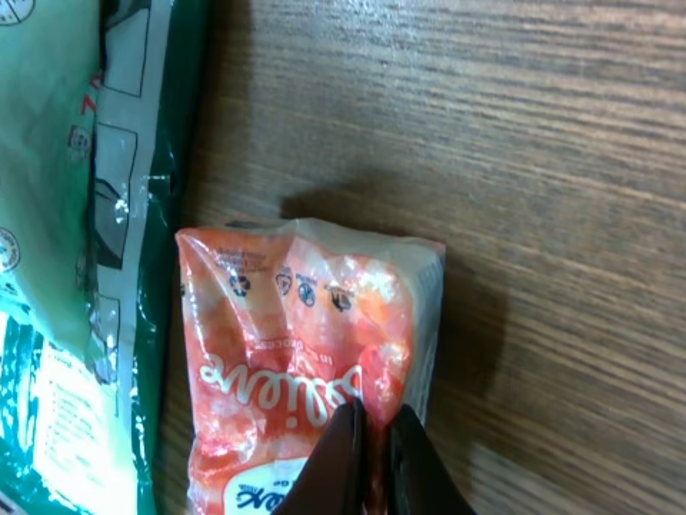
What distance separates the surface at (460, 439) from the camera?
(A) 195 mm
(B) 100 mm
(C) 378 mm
(B)
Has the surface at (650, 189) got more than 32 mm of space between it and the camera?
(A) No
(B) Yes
(B)
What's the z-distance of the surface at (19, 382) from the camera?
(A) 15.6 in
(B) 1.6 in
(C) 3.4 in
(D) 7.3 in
(D)
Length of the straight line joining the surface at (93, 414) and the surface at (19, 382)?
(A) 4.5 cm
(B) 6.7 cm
(A)
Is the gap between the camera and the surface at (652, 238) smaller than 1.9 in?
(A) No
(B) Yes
(A)
